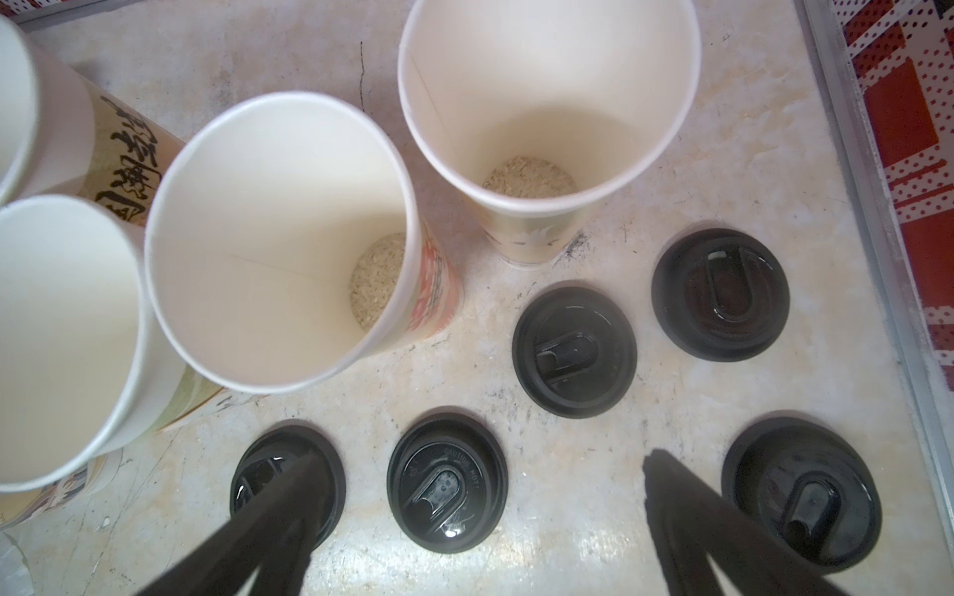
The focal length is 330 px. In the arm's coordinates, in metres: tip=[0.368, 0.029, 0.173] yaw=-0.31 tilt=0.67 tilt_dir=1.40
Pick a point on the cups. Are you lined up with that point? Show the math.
Cups: pixel (278, 242)
Where the gripper would land if lowered straight down: (504, 409)
Error right in the picture ≈ -0.100 m
Error up in the picture ≈ 0.082 m
Picture right, in the arm's axes = (cos(yaw), sin(yaw)) = (cos(-0.31), sin(-0.31)) = (0.952, -0.305)
Picture up, in the arm's axes = (-sin(yaw), cos(yaw)) = (0.305, 0.952)
Move = error right * picture right + error up * picture up = -0.100 * (0.952, -0.305) + 0.082 * (0.305, 0.952) = (-0.070, 0.109) m
New position = tip + move = (0.368, 0.029) + (-0.070, 0.109) = (0.298, 0.138) m
Distance to move = sqrt((-0.070)^2 + 0.109^2) = 0.130 m
Lined up (within 0.02 m)? 0.130 >= 0.02, so no
